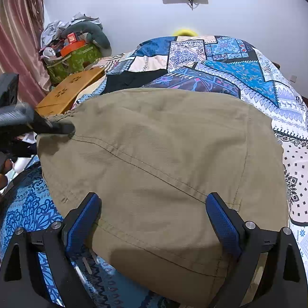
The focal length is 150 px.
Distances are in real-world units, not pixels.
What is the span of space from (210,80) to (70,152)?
0.308 metres

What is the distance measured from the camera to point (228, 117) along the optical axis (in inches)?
7.34

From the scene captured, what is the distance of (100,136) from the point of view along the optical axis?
160 millimetres

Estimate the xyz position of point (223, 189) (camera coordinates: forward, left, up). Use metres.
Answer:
(0.118, -0.062, -0.031)

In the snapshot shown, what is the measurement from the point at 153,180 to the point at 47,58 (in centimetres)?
198.5

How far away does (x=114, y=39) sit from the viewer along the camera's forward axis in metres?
1.252

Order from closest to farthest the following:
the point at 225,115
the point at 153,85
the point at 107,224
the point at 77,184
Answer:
the point at 107,224, the point at 77,184, the point at 225,115, the point at 153,85

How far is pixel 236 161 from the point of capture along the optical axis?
13.5 cm

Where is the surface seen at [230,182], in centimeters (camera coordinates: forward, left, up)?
(12.1, -7.1, -2.6)

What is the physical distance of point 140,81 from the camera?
47.5 cm

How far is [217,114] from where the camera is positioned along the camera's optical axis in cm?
18.7

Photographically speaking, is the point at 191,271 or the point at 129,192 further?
the point at 129,192

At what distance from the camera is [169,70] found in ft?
1.729

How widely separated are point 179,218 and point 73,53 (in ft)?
5.407

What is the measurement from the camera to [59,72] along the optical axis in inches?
48.59

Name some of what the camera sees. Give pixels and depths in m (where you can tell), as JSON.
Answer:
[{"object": "green bag", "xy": [72, 61], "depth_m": 1.120}, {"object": "patchwork bedspread", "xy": [226, 61]}, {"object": "wooden board", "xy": [70, 92], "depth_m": 0.592}]

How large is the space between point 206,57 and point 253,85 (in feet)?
1.069

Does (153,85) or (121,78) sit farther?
(121,78)
